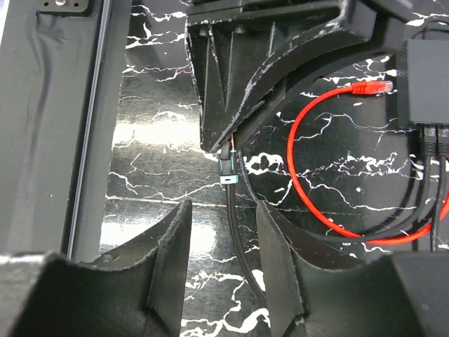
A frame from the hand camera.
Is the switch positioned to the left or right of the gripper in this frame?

right

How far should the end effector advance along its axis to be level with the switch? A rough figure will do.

approx. 0.19 meters

